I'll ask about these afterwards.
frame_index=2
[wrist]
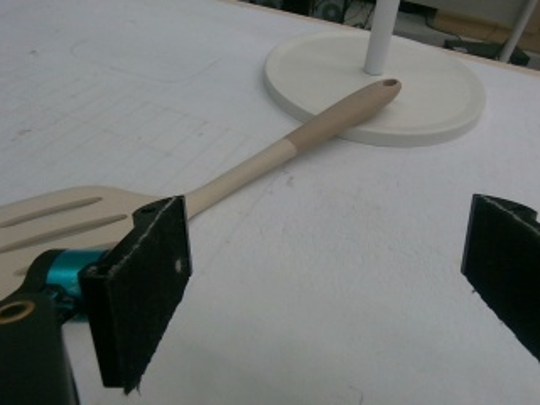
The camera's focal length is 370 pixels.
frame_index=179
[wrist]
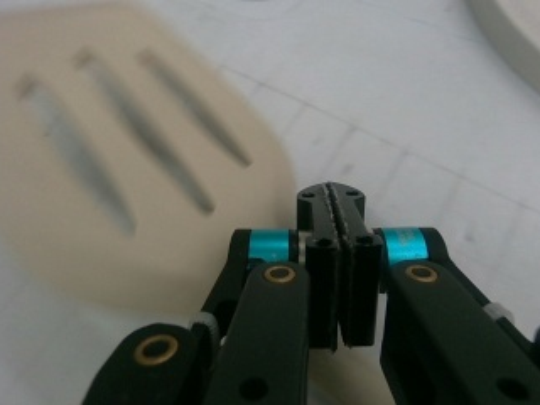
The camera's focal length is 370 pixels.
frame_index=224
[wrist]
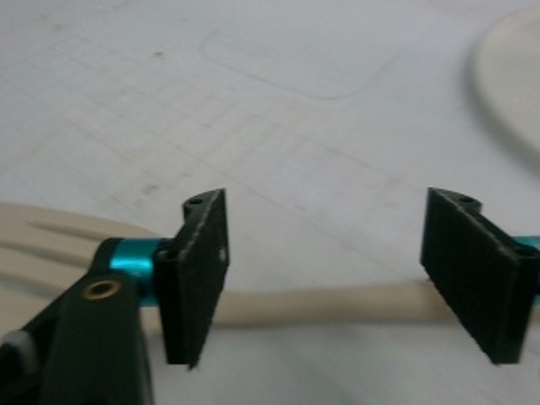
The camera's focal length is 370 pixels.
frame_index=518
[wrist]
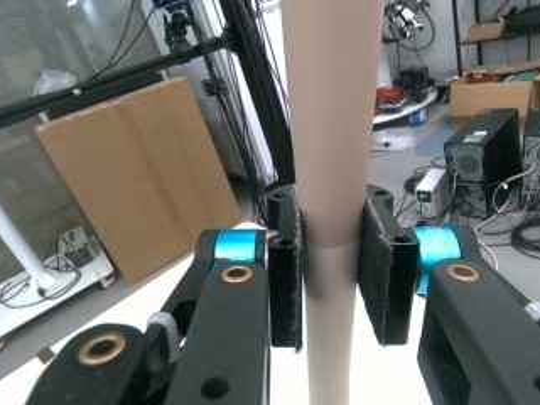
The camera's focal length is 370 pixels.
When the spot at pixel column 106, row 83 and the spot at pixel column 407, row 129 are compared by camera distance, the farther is the spot at pixel column 407, row 129.
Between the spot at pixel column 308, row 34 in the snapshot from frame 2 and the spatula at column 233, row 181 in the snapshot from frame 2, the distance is 25 cm.
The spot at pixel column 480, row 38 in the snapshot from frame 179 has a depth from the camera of 14 cm.
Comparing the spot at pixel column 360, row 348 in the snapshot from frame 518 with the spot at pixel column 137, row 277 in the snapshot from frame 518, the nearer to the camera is the spot at pixel column 360, row 348 in the snapshot from frame 518.
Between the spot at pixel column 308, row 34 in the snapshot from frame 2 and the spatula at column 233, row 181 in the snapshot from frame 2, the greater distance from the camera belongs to the spot at pixel column 308, row 34 in the snapshot from frame 2.
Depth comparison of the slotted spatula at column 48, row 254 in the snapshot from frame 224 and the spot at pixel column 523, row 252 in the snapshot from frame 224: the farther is the slotted spatula at column 48, row 254 in the snapshot from frame 224.
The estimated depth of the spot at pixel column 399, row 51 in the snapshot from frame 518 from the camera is 315 cm.
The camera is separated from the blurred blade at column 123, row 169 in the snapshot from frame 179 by 13 cm.
